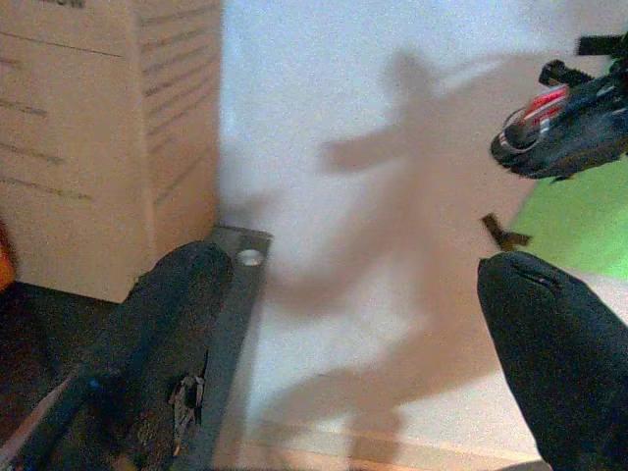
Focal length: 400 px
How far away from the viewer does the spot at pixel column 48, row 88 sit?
around 26.4cm
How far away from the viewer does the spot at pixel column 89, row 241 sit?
around 34.5cm
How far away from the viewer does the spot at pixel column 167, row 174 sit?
around 33.1cm
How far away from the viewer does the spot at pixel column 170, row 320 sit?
around 6.6cm
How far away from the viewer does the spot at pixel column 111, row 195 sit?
around 31.4cm
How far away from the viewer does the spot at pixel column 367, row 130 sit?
around 46.0cm
